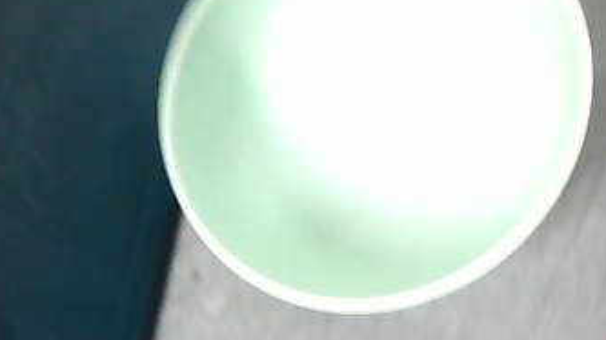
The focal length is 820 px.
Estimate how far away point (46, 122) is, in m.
0.34
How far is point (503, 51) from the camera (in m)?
0.30
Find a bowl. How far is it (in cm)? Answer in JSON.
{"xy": [377, 95], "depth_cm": 31.2}
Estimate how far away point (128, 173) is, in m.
0.33
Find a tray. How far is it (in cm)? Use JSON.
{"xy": [33, 130], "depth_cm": 34.3}
